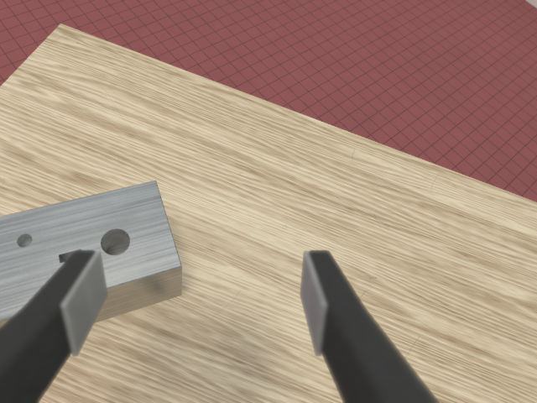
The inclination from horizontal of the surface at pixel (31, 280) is 0 degrees.
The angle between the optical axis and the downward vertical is 30 degrees.
